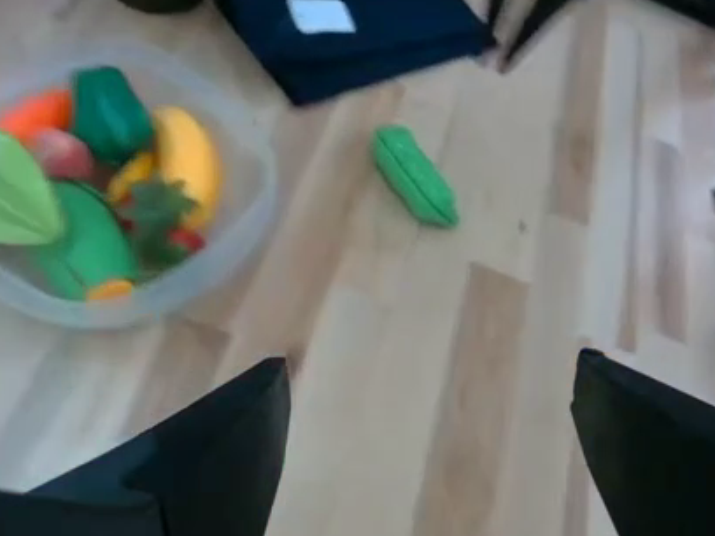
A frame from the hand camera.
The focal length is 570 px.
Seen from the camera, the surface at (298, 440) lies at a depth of 31.9 cm.
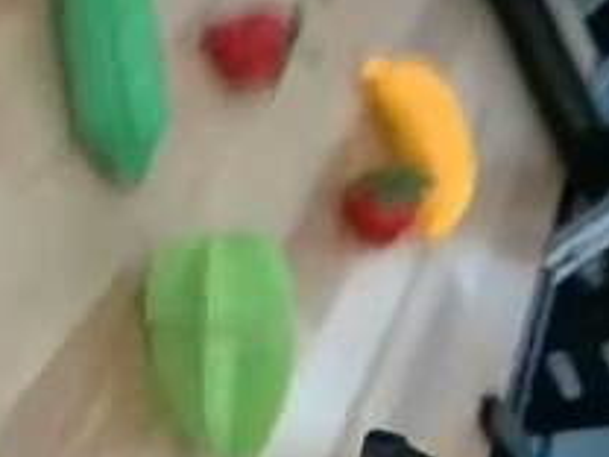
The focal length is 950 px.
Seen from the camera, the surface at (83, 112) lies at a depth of 30.6 cm.
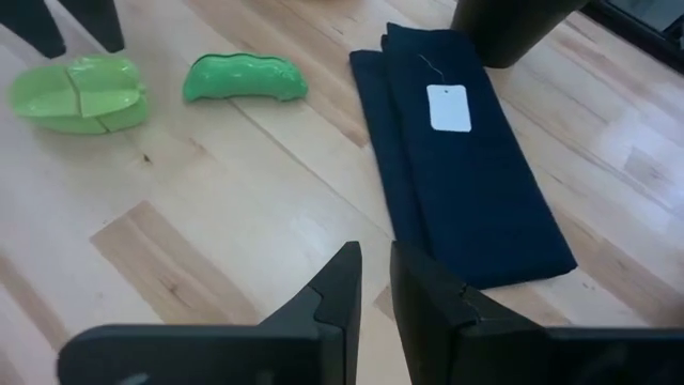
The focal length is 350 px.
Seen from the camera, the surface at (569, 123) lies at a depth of 34.5 cm.
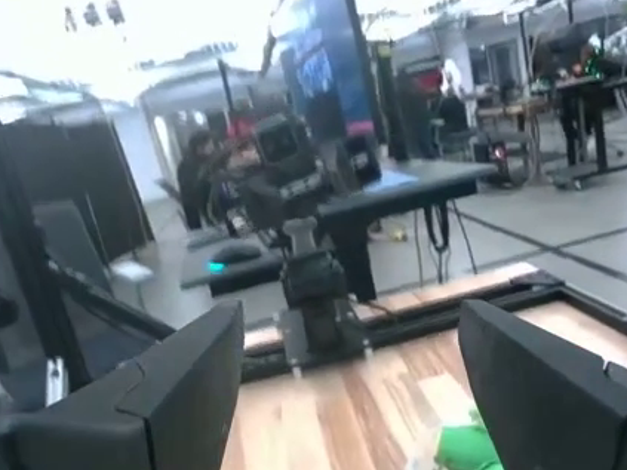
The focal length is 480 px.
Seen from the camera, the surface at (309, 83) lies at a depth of 122.2 cm.
